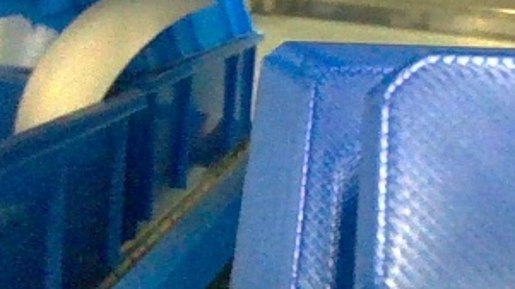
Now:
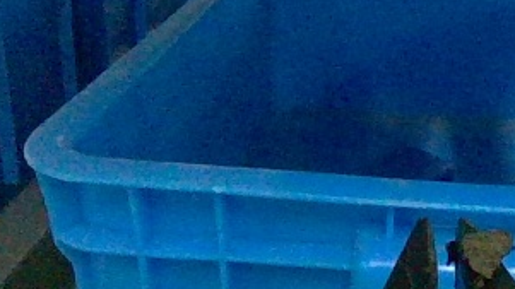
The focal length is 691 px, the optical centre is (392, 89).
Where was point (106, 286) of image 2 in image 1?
out of view
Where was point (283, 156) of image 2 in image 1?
out of view
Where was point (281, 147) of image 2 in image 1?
out of view
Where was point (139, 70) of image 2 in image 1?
[194, 236]
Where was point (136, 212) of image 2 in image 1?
out of view
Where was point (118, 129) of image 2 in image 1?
out of view
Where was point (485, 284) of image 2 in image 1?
on the gripper
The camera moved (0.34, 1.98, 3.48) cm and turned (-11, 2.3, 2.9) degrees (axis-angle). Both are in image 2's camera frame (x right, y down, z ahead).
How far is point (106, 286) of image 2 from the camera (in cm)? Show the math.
Match in image 1: out of view, so can't triangulate
Depth ≈ 22.6 cm
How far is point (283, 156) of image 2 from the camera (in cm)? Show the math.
Match in image 1: out of view, so can't triangulate
Depth ≈ 58.1 cm
